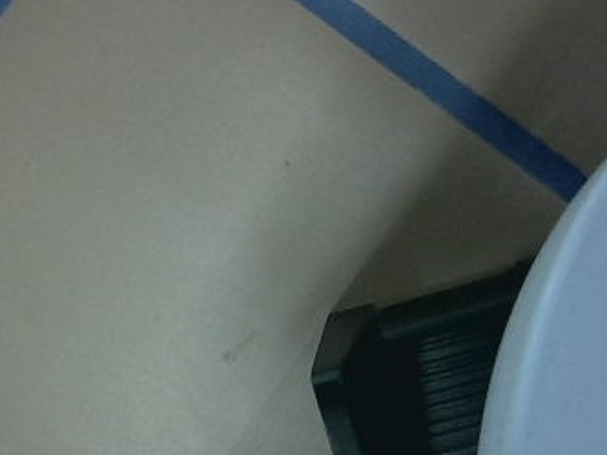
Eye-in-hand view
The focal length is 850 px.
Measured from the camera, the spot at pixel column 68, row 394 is 27.9 centimetres away.
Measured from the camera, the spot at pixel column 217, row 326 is 27.3 centimetres away.
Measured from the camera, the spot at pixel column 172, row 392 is 27.6 centimetres away.
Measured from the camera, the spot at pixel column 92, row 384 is 27.8 centimetres away.
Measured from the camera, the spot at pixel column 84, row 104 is 27.0 centimetres away.
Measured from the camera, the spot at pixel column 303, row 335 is 27.1 centimetres away.
